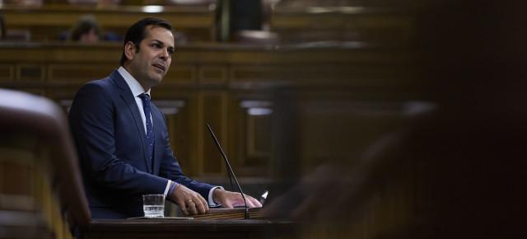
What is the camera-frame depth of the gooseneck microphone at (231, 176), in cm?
789.5
